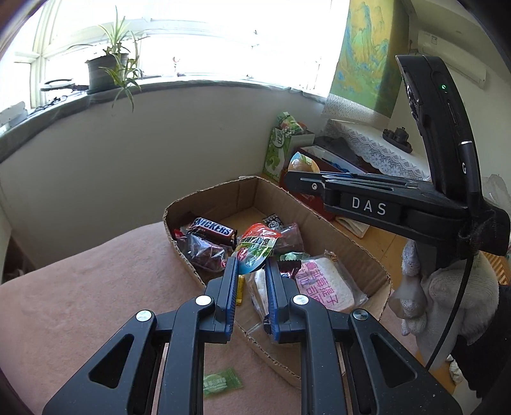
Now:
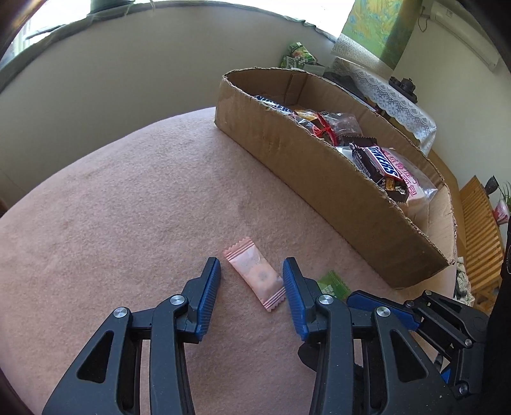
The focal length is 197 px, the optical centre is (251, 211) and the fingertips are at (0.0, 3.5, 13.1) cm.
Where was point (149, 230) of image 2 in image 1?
[118, 321]
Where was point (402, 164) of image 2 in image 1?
[327, 278]
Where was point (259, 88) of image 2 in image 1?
[208, 203]
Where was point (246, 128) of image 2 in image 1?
[180, 261]
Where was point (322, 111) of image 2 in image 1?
[270, 216]
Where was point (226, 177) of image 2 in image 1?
[167, 291]
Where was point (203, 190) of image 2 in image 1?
[152, 300]
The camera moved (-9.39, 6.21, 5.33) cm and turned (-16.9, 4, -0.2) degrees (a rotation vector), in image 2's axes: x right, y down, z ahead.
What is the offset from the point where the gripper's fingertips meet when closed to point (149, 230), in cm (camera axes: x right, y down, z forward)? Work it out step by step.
Same point in image 1: (118, 321)
Lens distortion: too large to triangulate
Estimated depth ≈ 12.8 cm
Right of the camera ≈ -7.4 cm
Down from the camera ≈ 1.3 cm
From the fingertips = (right, down, depth) - fingertips = (-7.4, 1.3, 12.8) - (0.0, 3.5, 13.1) = (-7.4, -2.2, -0.3) cm
If I closed now, would that point be between the fingertips? no
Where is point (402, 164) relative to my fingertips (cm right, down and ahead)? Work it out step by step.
Same point in image 1: (327, 278)
Lens distortion: too large to triangulate
Estimated depth ≈ 16.0 cm
Right of the camera ≈ 16.1 cm
Down from the camera ≈ -5.1 cm
From the fingertips = (right, down, depth) - fingertips = (16.1, -5.1, 16.0) - (0.0, 3.5, 13.1) = (16.1, -8.6, 2.9) cm
If I closed now, would that point be between the fingertips? no
